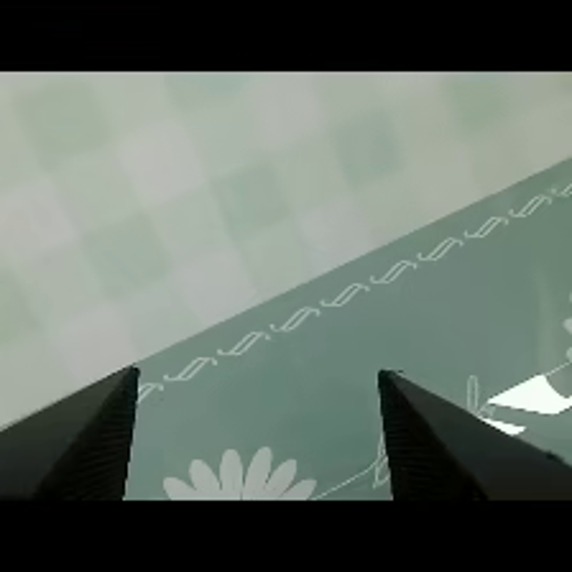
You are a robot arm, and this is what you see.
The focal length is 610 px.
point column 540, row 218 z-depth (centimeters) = 40.2
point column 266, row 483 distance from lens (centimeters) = 38.1
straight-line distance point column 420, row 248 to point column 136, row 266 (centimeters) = 17.4
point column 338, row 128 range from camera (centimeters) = 35.8
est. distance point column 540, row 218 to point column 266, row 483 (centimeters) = 24.7
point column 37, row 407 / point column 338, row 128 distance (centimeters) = 23.3
